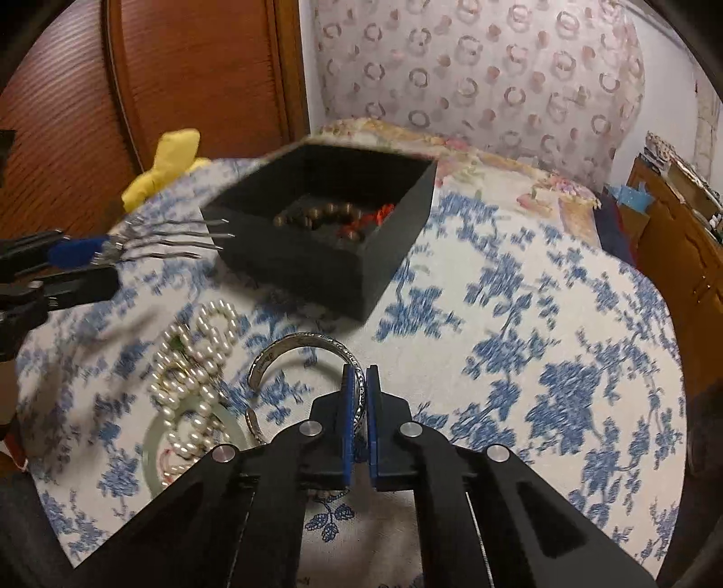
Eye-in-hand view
(1) From the camera's point of view, is the spot at pixel 152,346 more than 9 inches away? Answer in JSON.
Solution: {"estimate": false}
(2) distance from the spot at pixel 152,346 to the spot at pixel 388,104, in inches? Answer in JSON.
Solution: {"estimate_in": 83.0}
(3) ok so the spot at pixel 388,104 and the spot at pixel 147,249, which one is further away from the camera in this shot
Answer in JSON.
Solution: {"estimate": "spot at pixel 388,104"}
(4) From where this photo was taken, how far away is the spot at pixel 340,184, in inches? Answer in JSON.
Solution: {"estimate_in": 9.4}
(5) Give me the range from the camera to the spot at pixel 393,173. (in inches) Answer in JSON.
Solution: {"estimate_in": 8.2}
